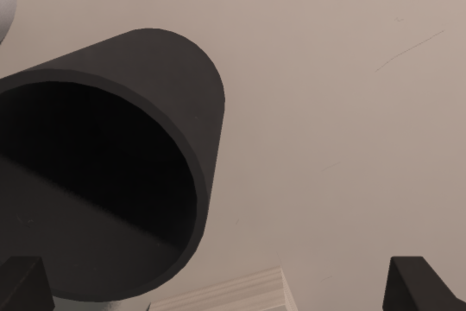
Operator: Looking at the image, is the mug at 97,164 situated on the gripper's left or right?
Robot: Left.
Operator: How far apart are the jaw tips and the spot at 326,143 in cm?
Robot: 12.9 cm.
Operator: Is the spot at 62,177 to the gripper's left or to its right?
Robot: Left.
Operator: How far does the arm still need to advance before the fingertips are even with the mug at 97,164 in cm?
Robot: 8.6 cm.
